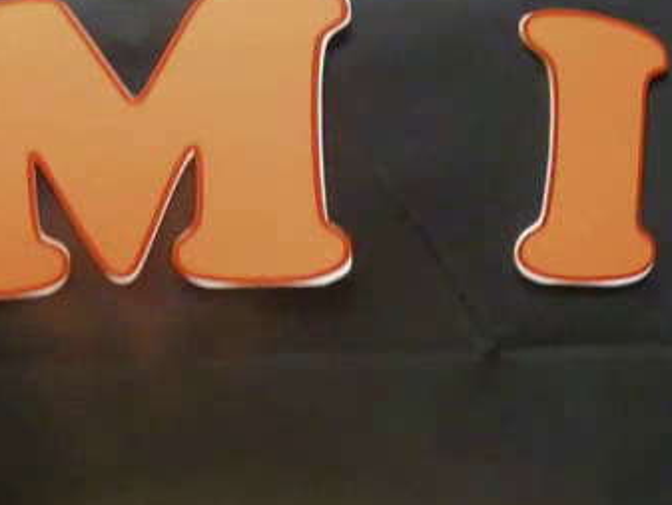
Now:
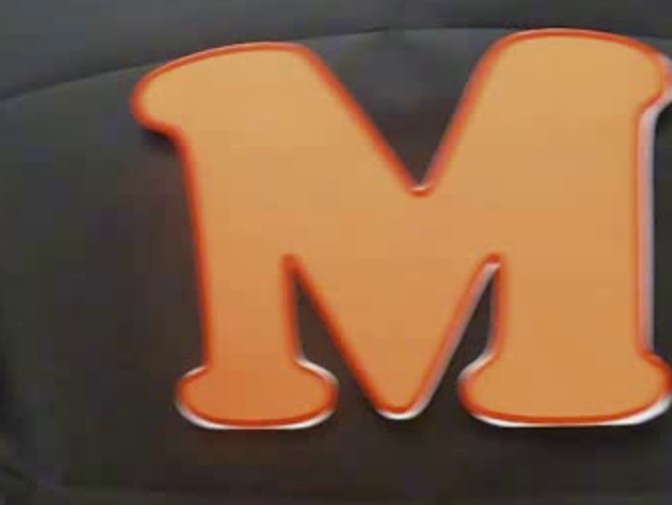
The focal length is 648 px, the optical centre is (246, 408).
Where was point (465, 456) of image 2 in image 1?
[182, 317]
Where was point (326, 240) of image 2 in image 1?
[62, 141]
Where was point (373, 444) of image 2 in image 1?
[105, 308]
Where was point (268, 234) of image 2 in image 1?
[18, 138]
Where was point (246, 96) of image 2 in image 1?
[7, 34]
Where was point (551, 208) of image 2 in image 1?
[243, 110]
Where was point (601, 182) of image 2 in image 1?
[286, 90]
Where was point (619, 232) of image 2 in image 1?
[301, 127]
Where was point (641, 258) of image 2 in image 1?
[321, 147]
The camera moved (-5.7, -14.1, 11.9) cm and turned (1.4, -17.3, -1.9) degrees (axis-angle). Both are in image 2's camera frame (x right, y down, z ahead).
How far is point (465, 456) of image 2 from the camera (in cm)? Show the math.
Match in image 1: (182, 317)
Lens distortion: too large to triangulate
Depth ≈ 55.9 cm
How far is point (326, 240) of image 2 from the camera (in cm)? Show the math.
Match in image 1: (62, 141)
Lens distortion: too large to triangulate
Depth ≈ 51.0 cm
